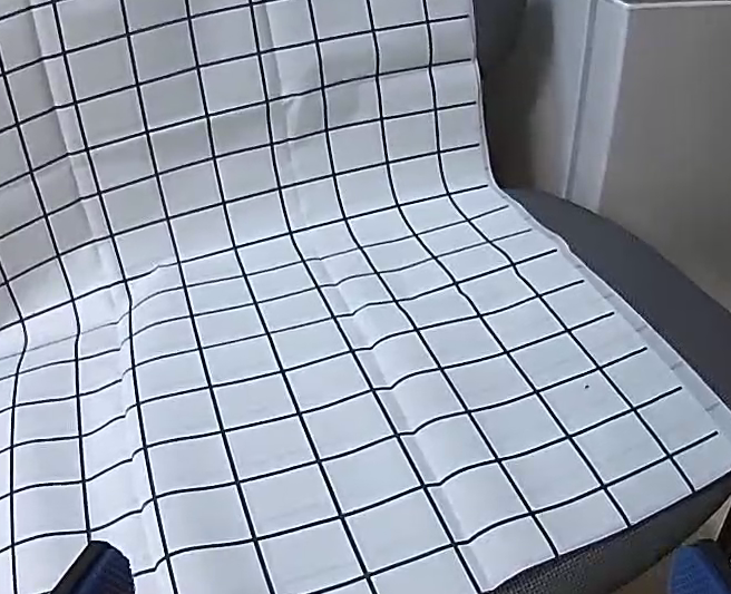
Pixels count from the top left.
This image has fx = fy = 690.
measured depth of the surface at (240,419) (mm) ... 401
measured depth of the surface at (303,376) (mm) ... 431
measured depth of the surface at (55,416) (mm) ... 417
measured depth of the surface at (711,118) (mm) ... 711
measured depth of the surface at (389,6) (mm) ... 514
